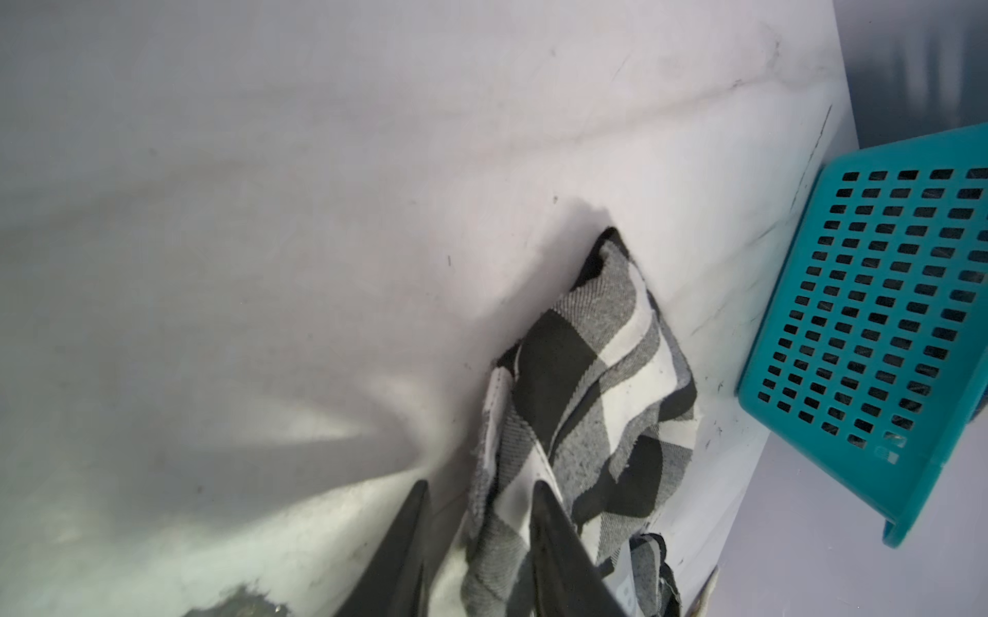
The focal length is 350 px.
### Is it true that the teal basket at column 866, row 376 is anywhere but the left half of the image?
yes

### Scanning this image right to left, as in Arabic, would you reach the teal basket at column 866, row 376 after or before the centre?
before

